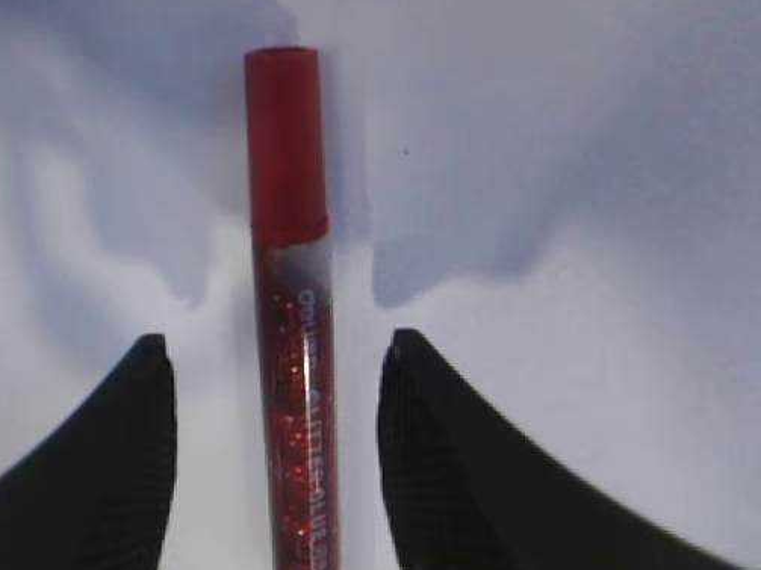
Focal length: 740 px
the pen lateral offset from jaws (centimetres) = 0.3 right
